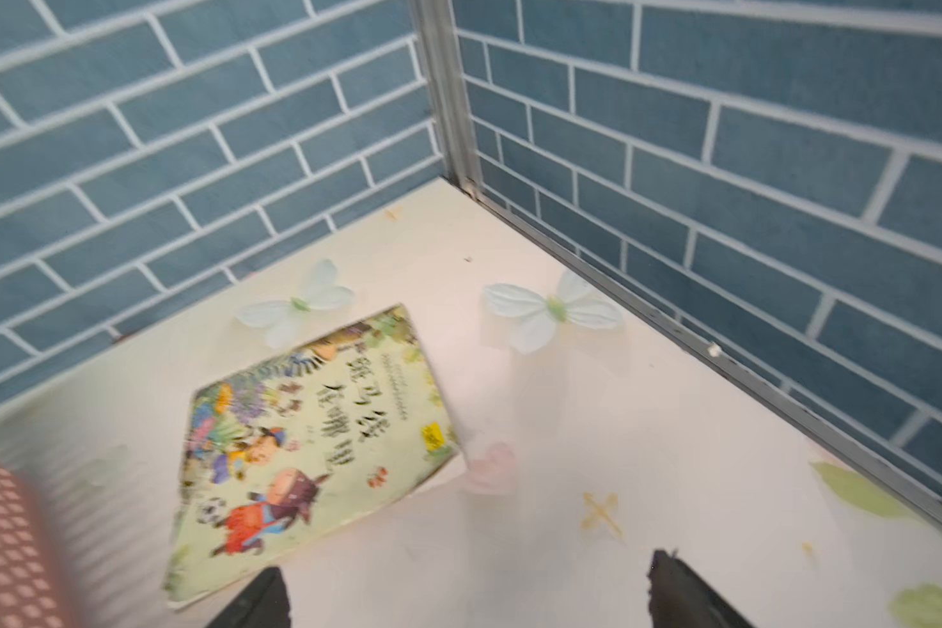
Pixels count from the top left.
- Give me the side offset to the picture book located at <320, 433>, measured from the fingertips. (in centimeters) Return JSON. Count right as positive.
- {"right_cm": -10.3}
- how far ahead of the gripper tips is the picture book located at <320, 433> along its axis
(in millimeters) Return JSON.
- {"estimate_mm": 185}
